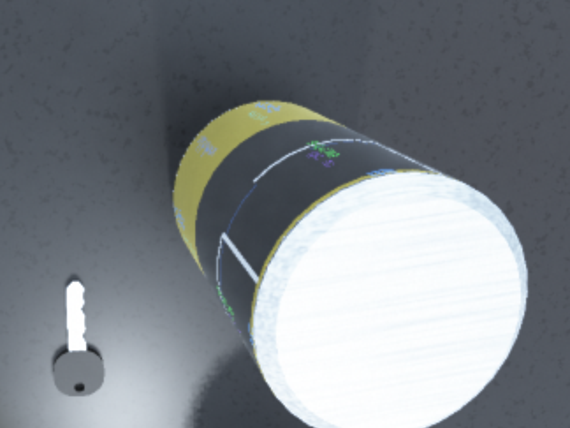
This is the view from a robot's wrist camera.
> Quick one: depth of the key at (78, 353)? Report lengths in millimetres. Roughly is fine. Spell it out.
Two hundred ninety-four millimetres.
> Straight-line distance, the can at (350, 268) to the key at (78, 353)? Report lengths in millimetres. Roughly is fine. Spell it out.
One hundred forty-nine millimetres.
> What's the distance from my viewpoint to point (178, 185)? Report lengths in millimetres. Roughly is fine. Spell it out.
Two hundred eighty millimetres.
